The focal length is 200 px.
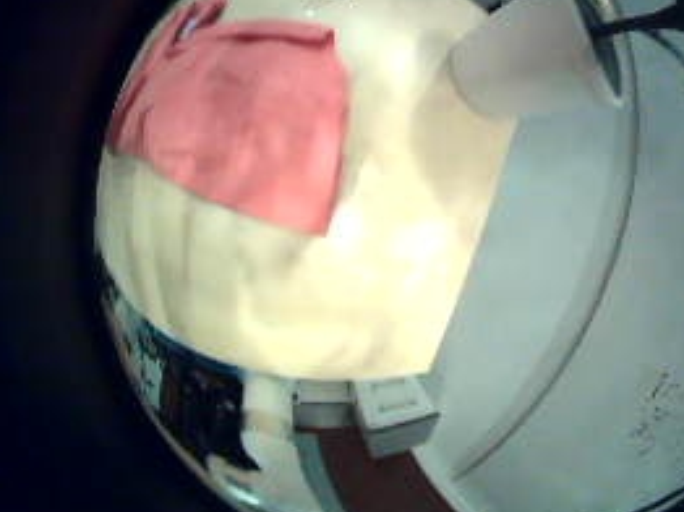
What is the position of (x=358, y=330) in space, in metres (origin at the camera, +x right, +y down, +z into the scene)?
(0.021, 0.125, 0.339)

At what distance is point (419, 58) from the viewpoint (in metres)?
0.182

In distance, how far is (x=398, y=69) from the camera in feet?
0.631

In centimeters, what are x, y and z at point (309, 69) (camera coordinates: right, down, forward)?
(-6.8, -20.7, 18.5)

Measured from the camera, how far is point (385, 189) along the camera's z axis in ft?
0.841

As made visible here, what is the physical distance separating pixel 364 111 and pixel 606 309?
76.9cm

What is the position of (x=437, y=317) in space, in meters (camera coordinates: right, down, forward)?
(0.170, 0.125, 0.345)

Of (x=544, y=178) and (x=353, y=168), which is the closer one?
(x=353, y=168)

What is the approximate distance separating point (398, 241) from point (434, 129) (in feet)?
0.582

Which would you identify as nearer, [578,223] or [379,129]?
[379,129]

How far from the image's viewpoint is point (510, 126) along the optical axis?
0.208 m

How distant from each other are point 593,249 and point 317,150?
746mm

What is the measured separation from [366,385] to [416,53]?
1.402 meters

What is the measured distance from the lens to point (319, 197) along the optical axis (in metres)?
0.236

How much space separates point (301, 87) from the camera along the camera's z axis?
0.635ft

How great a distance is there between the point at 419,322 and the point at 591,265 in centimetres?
56.7

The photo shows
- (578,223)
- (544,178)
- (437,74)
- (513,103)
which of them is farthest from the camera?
(544,178)

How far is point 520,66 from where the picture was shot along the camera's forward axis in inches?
3.13

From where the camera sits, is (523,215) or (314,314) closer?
(314,314)

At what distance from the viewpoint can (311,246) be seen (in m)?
0.283

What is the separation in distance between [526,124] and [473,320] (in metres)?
0.980

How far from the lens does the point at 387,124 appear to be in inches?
8.79

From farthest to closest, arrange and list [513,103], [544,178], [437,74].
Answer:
[544,178]
[437,74]
[513,103]
